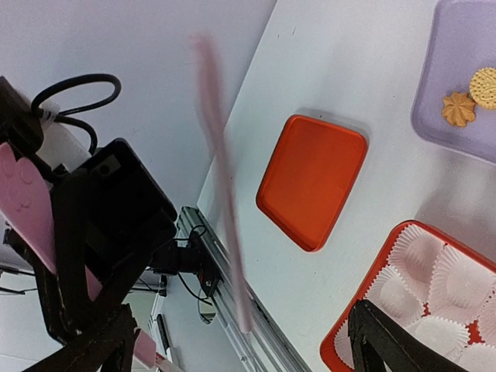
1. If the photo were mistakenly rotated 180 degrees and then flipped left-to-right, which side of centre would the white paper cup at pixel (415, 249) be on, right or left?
right
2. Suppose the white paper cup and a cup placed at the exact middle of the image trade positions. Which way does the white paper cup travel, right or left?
left
